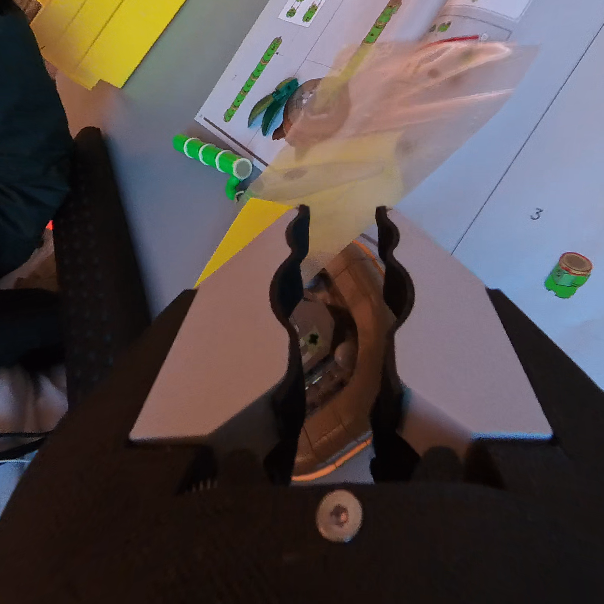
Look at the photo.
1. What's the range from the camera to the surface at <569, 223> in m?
0.152
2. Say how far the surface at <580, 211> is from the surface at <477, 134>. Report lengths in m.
0.064
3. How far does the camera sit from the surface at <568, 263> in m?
0.151
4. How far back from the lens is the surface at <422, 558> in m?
0.050
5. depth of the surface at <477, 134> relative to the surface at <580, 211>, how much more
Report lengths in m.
0.032
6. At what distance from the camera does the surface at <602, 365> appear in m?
0.141
